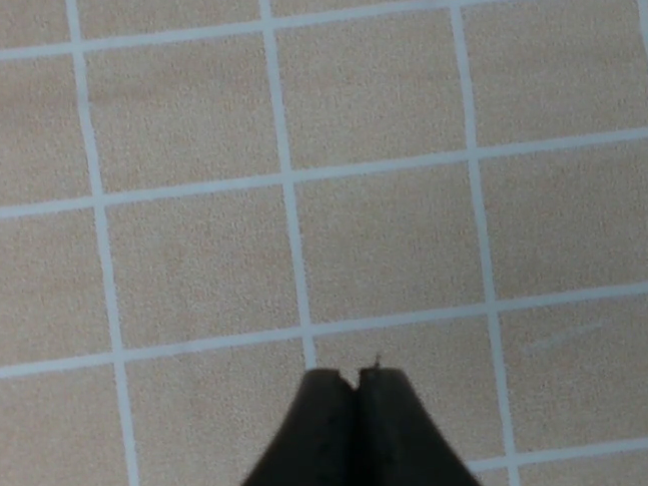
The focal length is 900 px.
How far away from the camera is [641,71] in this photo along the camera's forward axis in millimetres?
229

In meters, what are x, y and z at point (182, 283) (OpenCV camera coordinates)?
(-0.035, 0.010, 0.227)

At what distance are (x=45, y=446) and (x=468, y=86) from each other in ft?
0.454

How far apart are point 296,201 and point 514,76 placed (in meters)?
0.064

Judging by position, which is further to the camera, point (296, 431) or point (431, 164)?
point (431, 164)

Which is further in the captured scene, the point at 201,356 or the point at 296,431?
the point at 201,356

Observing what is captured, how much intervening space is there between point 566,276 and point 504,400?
0.035 metres

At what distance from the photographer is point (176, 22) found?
0.737ft

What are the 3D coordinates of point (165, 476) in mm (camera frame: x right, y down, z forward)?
(-39, 58, 228)

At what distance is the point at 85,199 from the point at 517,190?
0.356 feet

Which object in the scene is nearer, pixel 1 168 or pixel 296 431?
pixel 296 431

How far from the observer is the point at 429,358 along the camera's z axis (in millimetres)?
230

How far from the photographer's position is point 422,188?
0.228m

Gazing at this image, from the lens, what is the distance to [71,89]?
225 millimetres

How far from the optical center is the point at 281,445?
95 millimetres

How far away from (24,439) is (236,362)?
2.18 inches

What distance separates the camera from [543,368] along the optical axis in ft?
0.756

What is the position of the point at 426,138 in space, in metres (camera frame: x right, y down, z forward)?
(0.026, -0.026, 0.228)

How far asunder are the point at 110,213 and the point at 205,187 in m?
0.024

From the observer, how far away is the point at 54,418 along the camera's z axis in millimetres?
227

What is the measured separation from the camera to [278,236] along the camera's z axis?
0.227m
